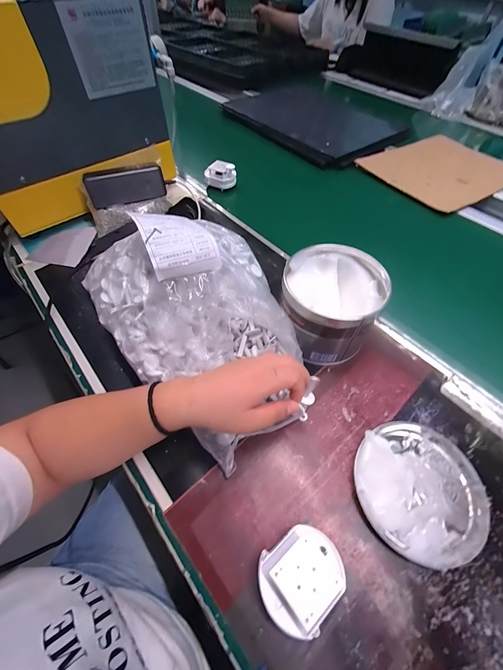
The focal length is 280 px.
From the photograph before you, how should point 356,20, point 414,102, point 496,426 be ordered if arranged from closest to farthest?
point 496,426, point 414,102, point 356,20

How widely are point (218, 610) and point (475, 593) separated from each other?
0.231 m

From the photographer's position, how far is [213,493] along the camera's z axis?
0.957 ft

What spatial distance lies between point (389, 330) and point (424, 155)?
65.5 centimetres

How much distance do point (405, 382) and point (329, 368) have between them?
0.329ft

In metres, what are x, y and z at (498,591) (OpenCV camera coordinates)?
(0.224, 0.233, 0.251)

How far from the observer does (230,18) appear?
1.543 m

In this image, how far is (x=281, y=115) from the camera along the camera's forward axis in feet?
2.857

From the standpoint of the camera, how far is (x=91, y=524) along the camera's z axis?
0.419 m

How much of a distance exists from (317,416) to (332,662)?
0.203 metres

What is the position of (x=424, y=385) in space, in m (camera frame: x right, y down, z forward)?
(0.228, 0.067, 0.366)

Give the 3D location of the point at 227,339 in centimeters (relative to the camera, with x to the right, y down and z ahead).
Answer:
(-3.1, 0.6, 35.7)

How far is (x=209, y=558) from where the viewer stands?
10.26 inches

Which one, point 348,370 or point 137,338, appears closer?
point 137,338

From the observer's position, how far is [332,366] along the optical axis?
1.243 feet

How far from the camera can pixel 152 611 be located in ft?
1.052

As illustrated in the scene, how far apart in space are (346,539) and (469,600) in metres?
0.111

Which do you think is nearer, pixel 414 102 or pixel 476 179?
pixel 476 179

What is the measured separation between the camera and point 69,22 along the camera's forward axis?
38.5cm

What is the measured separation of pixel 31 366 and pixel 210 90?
137.6 cm

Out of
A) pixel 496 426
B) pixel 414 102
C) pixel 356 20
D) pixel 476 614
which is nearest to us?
pixel 476 614

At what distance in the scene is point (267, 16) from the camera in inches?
65.47

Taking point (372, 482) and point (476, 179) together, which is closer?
point (372, 482)
